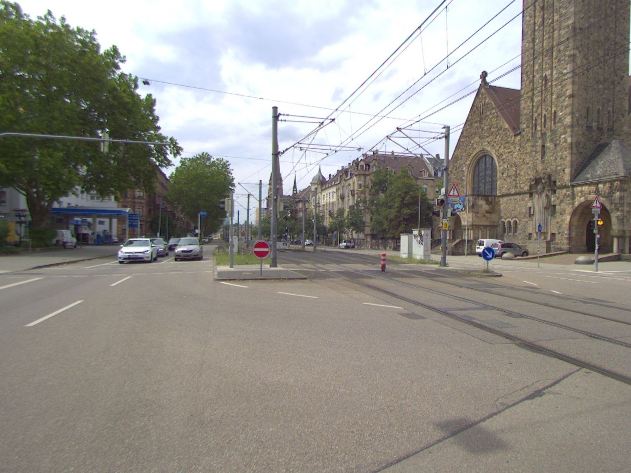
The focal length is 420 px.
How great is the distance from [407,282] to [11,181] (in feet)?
119

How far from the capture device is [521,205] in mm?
44922

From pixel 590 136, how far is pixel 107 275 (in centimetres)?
4182

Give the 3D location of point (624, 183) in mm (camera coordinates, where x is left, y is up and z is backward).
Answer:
(-25313, 4175, -33170)

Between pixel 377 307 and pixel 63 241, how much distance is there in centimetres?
4457

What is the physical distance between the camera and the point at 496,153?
50.9 m

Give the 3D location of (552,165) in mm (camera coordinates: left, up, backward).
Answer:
(-23546, 6830, -40670)

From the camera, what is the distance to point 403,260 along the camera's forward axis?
27.5 metres

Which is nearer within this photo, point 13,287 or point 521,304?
point 521,304

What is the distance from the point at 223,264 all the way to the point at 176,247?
6610 mm

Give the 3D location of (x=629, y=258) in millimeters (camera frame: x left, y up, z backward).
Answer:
(-25254, -1701, -32612)

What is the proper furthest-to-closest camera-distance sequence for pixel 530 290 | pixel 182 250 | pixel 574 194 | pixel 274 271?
pixel 574 194 > pixel 182 250 > pixel 274 271 > pixel 530 290

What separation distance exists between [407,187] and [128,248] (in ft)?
144

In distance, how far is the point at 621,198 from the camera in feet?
109

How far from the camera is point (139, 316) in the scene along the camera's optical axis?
8.40 m

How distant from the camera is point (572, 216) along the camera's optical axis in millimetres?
38263

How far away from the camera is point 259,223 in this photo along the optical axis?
4634 centimetres

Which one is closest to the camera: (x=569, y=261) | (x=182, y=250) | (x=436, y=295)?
(x=436, y=295)

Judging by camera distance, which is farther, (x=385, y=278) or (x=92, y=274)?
(x=92, y=274)

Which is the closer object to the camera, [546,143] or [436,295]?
[436,295]

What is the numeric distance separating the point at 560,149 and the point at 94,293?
138ft

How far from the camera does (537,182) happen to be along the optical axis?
42.3 metres

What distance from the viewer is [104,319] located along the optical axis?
26.7ft
